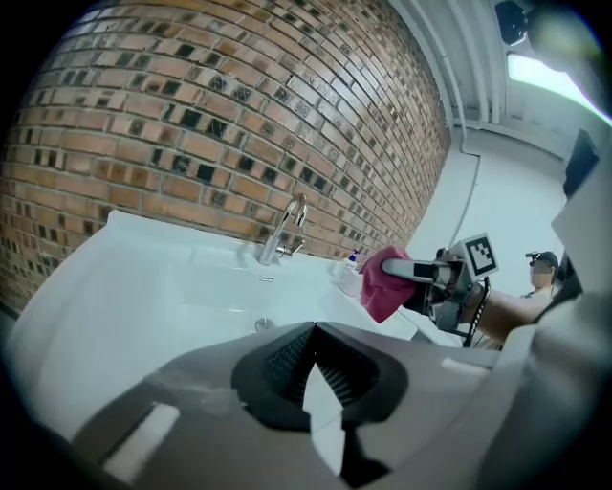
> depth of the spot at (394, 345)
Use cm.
Approx. 6.0 centimetres
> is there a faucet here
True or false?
True
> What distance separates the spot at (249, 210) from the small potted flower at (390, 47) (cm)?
No small potted flower visible
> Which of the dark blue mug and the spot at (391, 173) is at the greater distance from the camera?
No dark blue mug in this image
